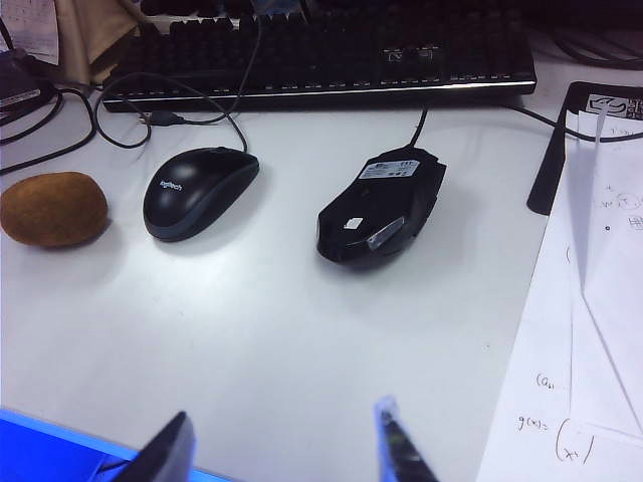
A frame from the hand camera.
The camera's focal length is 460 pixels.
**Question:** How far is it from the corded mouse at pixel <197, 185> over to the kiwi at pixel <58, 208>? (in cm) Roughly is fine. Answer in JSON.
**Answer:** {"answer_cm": 10}

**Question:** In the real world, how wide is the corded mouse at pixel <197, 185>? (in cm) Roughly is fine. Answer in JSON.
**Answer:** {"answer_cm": 6}

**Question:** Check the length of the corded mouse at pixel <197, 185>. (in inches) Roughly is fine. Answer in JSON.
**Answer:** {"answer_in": 4}

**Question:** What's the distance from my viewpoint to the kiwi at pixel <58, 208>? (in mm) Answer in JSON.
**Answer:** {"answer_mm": 323}

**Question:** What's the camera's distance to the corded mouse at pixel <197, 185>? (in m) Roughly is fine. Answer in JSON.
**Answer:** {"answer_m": 0.34}

